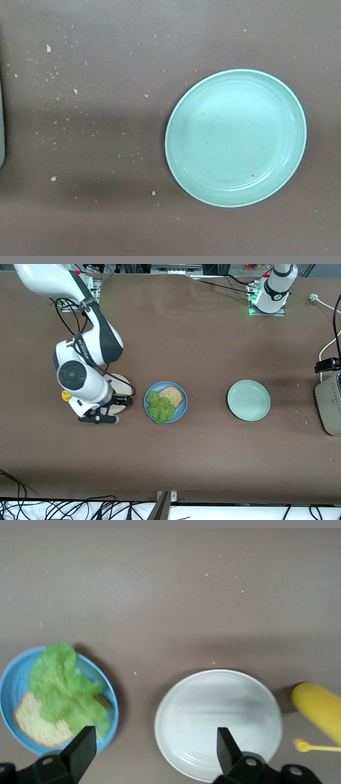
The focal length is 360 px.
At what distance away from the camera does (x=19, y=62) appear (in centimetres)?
48.2

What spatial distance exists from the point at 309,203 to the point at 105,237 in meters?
0.326

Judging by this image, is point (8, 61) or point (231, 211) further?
point (231, 211)

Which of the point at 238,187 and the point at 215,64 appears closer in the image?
the point at 215,64

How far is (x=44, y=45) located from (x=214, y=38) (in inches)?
8.99

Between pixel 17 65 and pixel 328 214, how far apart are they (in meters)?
0.519

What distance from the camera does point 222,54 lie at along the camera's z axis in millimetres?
507

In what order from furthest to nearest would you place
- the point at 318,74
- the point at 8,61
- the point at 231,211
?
1. the point at 231,211
2. the point at 318,74
3. the point at 8,61

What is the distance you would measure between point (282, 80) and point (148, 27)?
20.1cm

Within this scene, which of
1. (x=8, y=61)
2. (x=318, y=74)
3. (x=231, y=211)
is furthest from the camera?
(x=231, y=211)

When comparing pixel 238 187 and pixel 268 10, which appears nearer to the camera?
pixel 268 10

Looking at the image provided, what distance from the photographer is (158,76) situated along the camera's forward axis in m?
0.505

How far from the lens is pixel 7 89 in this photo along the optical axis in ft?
1.599

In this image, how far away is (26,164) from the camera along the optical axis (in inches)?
20.17

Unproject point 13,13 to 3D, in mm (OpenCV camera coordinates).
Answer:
(-205, -149, 469)

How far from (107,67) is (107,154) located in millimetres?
124

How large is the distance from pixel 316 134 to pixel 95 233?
1.198 feet

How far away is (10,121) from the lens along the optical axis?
49.7 cm

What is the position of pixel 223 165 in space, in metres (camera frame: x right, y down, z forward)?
(0.078, 0.057, 0.538)

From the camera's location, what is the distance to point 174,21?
0.493m

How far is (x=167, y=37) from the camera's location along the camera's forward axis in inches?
19.53

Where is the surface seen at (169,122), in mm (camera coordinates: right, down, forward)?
(-3, -6, 502)

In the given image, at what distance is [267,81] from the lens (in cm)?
50.7
